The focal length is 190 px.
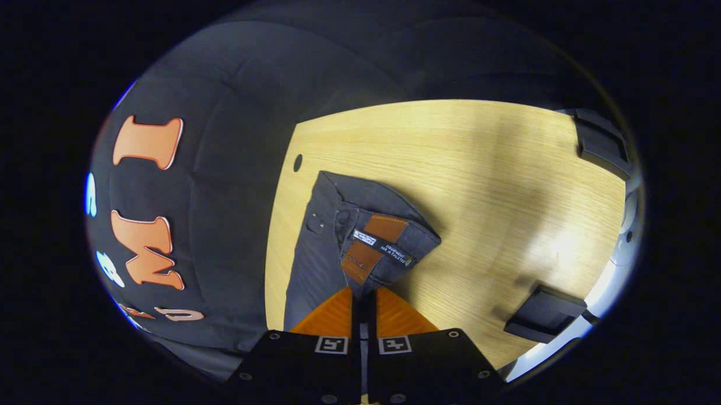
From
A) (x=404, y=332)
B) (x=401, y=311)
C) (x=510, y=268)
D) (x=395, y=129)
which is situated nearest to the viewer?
(x=404, y=332)

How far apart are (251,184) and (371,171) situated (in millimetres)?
484

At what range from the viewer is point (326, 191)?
0.343 meters

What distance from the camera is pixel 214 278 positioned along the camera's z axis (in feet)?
1.812

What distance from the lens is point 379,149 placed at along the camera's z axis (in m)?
0.283

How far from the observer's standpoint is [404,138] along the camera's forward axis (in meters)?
0.248

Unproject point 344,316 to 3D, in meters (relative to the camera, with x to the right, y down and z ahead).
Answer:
(-0.009, 0.072, 0.088)

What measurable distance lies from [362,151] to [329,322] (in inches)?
11.43

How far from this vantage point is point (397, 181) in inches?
9.63

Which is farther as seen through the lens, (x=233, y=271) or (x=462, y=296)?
(x=233, y=271)

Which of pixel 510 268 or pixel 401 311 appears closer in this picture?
pixel 401 311

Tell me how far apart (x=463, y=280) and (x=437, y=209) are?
9.1 cm

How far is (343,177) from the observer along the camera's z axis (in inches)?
12.28

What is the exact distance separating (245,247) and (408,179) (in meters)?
0.694

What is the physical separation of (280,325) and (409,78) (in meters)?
1.230

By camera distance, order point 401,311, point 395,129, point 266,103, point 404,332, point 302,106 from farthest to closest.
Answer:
point 302,106
point 266,103
point 395,129
point 401,311
point 404,332

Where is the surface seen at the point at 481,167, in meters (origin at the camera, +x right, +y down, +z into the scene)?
(0.123, -0.042, 0.161)

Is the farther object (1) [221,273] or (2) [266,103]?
(1) [221,273]

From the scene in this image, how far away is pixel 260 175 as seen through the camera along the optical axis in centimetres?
58.3

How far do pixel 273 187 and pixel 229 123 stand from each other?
31.4cm

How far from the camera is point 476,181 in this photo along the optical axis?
0.164 metres

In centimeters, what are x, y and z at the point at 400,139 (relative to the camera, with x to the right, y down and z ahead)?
(5.7, -10.3, 25.3)

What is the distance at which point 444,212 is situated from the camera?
18.8 centimetres
